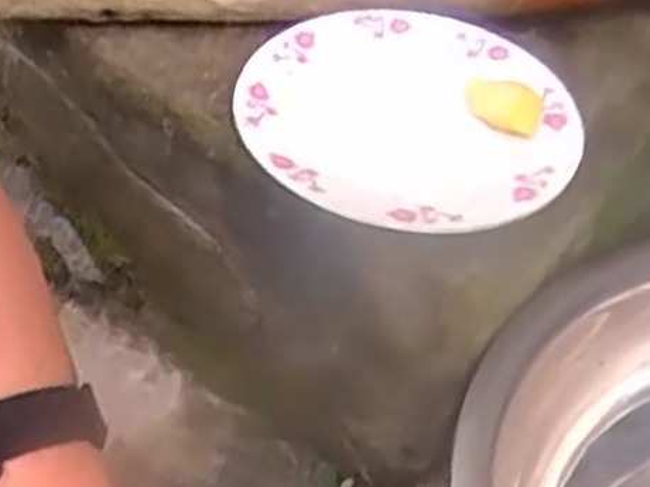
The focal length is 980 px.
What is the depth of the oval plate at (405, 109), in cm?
50.3
